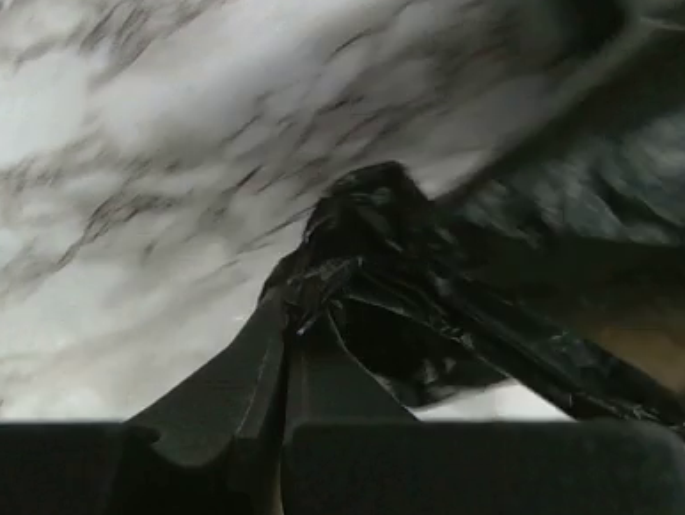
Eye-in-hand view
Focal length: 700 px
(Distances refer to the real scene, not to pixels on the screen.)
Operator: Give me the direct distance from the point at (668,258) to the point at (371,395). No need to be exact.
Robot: 11 cm
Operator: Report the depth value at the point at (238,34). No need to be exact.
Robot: 29 cm
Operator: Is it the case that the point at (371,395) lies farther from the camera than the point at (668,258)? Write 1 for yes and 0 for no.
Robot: 0
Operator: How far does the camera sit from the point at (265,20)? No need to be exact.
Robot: 29 cm
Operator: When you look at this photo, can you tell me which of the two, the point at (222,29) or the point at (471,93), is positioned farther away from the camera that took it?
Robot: the point at (471,93)
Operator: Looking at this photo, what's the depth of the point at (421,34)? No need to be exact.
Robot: 32 cm
